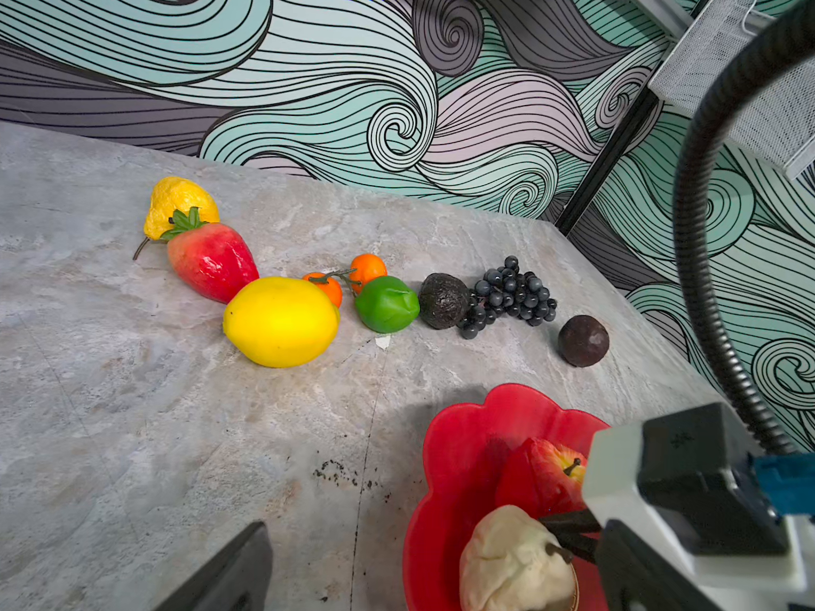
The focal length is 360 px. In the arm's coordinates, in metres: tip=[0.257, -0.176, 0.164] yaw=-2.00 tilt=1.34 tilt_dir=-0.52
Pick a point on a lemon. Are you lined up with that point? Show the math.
Lemon: pixel (279, 323)
Going straight down, the gripper lands: below the picture
Offset right in the picture ≈ -0.076 m
Offset up in the picture ≈ 0.168 m
Picture right, in the arm's axes = (cos(yaw), sin(yaw)) = (cos(-2.00), sin(-2.00)) = (-0.416, -0.909)
Picture up, in the arm's axes = (-sin(yaw), cos(yaw)) = (0.909, -0.416)
Move = offset right × picture right + offset up × picture up = -0.076 × (-0.416, -0.909) + 0.168 × (0.909, -0.416) = (0.184, -0.001) m
New position = tip + move = (0.257, -0.176) + (0.184, -0.001) = (0.441, -0.177) m
Length of the move = √(0.184² + (-0.001)²) = 0.184 m
Lined up (within 0.02 m)? 0.184 ≥ 0.02, so no
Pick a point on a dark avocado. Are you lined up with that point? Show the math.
Dark avocado: pixel (443, 299)
Going straight down, the gripper lands: below the picture
Offset right in the picture ≈ 0.060 m
Offset up in the picture ≈ 0.266 m
Picture right, in the arm's axes = (cos(yaw), sin(yaw)) = (cos(-2.00), sin(-2.00)) = (-0.416, -0.909)
Picture up, in the arm's axes = (-sin(yaw), cos(yaw)) = (0.909, -0.416)
Move = offset right × picture right + offset up × picture up = 0.060 × (-0.416, -0.909) + 0.266 × (0.909, -0.416) = (0.217, -0.165) m
New position = tip + move = (0.257, -0.176) + (0.217, -0.165) = (0.474, -0.341) m
Length of the move = √(0.217² + (-0.165)²) = 0.273 m
Lined up (within 0.02 m)? 0.273 ≥ 0.02, so no
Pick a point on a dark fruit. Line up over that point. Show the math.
Dark fruit: pixel (582, 334)
Going straight down, the gripper lands: below the picture
Offset right in the picture ≈ 0.249 m
Offset up in the picture ≈ 0.293 m
Picture right, in the arm's axes = (cos(yaw), sin(yaw)) = (cos(-2.00), sin(-2.00)) = (-0.416, -0.909)
Picture up, in the arm's axes = (-sin(yaw), cos(yaw)) = (0.909, -0.416)
Move = offset right × picture right + offset up × picture up = 0.249 × (-0.416, -0.909) + 0.293 × (0.909, -0.416) = (0.163, -0.348) m
New position = tip + move = (0.257, -0.176) + (0.163, -0.348) = (0.420, -0.524) m
Length of the move = √(0.163² + (-0.348)²) = 0.384 m
Lined up before moving (within 0.02 m)? 0.384 ≥ 0.02, so no
